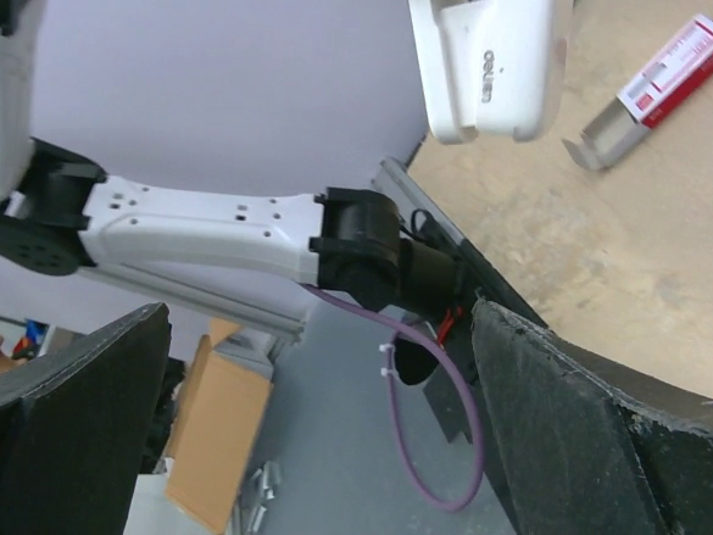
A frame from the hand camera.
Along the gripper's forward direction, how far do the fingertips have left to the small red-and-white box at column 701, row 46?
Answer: About 9.3 inches.
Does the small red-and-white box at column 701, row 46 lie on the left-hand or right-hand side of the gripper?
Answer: Right.
